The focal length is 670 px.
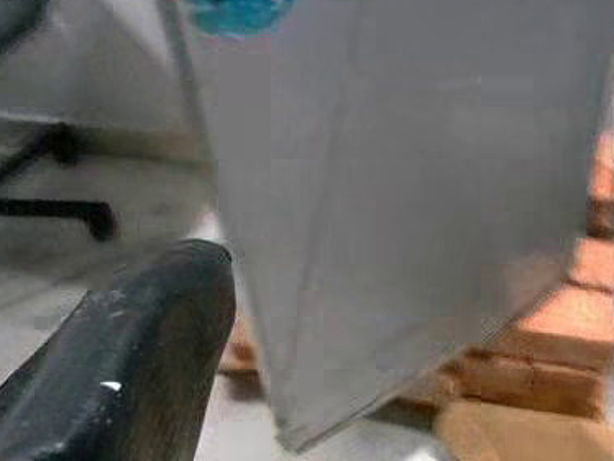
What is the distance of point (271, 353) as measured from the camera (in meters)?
0.560

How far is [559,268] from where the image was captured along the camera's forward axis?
816 millimetres

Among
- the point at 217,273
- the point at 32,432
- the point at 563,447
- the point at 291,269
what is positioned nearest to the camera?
the point at 32,432

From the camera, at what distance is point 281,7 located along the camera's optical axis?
1.266 ft

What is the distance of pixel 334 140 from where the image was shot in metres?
0.471

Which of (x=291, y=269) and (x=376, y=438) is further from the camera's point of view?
(x=376, y=438)

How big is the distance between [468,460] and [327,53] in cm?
61.6

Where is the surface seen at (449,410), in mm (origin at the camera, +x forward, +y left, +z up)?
(862, -189, -240)

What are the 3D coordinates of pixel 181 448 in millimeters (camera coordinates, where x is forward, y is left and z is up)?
(82, 15, -27)

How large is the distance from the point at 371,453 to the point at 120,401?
35.32 inches

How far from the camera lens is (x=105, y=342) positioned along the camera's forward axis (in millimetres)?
69

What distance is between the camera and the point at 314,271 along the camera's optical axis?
1.751ft

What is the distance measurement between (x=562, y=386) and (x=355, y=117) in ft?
1.756

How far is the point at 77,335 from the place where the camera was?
0.071 meters

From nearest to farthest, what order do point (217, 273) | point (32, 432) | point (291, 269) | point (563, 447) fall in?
point (32, 432)
point (217, 273)
point (291, 269)
point (563, 447)

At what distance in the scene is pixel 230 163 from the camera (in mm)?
428

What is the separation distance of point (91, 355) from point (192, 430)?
2.5 centimetres

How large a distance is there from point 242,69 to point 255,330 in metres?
0.225

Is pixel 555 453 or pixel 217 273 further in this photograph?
pixel 555 453

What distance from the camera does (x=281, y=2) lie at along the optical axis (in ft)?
1.259

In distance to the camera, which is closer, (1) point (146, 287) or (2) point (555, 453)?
(1) point (146, 287)

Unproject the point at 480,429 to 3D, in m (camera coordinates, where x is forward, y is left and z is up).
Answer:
(0.840, -0.226, -0.259)
